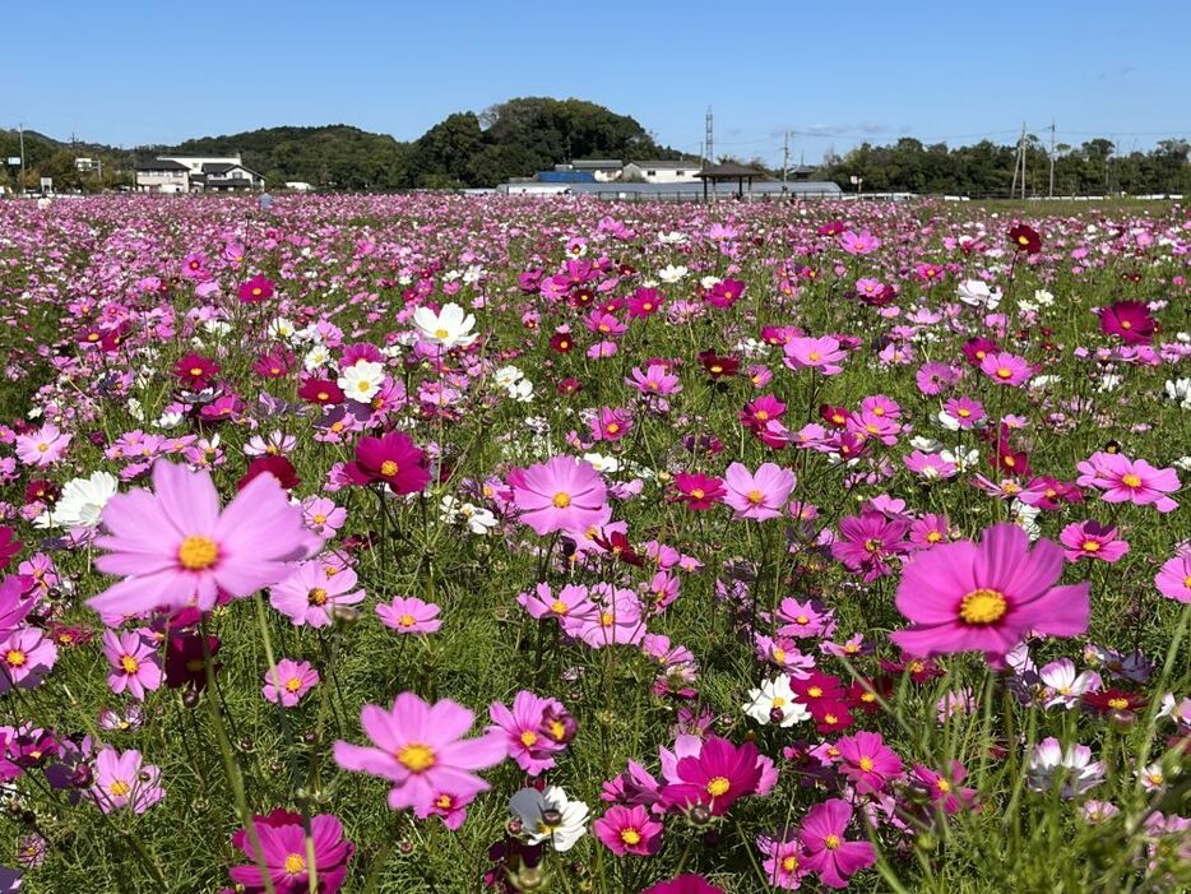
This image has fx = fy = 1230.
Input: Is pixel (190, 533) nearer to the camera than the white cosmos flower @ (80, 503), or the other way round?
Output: pixel (190, 533)
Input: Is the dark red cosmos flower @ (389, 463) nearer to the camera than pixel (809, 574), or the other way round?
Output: the dark red cosmos flower @ (389, 463)
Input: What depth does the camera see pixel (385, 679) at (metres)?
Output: about 1.005 m
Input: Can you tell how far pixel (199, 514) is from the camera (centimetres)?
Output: about 54.8 cm
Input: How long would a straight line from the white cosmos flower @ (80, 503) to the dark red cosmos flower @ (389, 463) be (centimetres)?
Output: about 25.3 cm
